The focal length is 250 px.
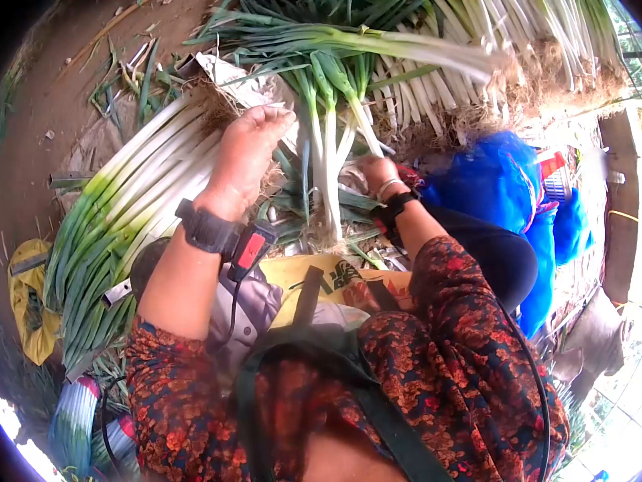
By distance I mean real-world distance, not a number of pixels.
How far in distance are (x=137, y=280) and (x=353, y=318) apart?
32.4cm

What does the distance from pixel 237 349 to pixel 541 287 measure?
842mm

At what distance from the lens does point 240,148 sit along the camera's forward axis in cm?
21.5

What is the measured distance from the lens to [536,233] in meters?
0.546

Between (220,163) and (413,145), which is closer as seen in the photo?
(220,163)

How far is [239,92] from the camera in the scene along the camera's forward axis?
60.1cm

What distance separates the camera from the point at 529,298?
1.854ft

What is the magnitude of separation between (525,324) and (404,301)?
567mm

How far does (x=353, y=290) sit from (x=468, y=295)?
0.876 feet

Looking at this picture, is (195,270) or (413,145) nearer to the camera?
(195,270)

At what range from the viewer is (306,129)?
0.635 meters

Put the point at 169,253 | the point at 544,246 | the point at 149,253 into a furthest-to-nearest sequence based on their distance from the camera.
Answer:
the point at 544,246 → the point at 149,253 → the point at 169,253

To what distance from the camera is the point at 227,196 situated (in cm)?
22.1

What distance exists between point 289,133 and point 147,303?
22.55 inches

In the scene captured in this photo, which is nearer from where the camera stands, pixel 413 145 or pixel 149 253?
pixel 149 253

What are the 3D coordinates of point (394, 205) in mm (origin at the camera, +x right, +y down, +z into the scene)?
(132, -65, 428)

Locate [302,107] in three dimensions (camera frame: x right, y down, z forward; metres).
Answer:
(-0.055, -0.377, 0.626)

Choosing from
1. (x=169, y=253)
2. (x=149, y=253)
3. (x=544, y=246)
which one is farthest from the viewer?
(x=544, y=246)

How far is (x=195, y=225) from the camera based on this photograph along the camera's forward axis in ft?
0.706

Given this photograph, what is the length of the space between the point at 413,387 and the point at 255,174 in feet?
0.820

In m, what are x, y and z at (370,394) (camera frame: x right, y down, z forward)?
(0.043, 0.135, 0.184)

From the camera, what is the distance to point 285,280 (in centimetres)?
47.3

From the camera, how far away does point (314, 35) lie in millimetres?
482
